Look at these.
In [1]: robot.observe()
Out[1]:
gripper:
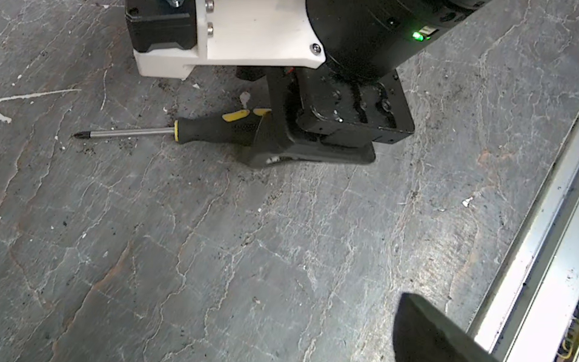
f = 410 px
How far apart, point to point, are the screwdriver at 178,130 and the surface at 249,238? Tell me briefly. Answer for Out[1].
Just about 3.3 inches.

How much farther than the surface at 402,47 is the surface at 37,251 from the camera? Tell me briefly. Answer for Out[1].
2.0 inches more distance.

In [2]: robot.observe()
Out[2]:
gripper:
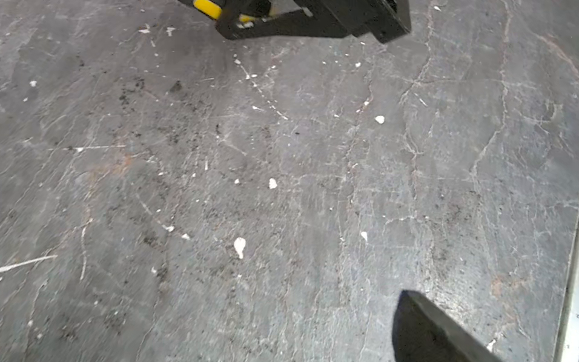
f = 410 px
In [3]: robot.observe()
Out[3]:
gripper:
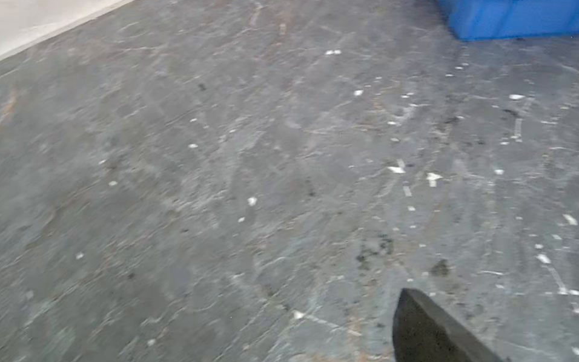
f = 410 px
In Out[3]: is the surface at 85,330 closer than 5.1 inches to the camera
no

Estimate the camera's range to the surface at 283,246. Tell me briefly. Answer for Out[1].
The camera is 11.3 inches from the surface at 283,246.

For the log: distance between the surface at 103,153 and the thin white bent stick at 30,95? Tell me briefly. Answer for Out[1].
About 3.0 inches.

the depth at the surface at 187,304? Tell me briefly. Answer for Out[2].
It's 11.0 inches away.

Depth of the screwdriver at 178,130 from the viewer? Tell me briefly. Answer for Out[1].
Roughly 10.9 inches from the viewpoint.

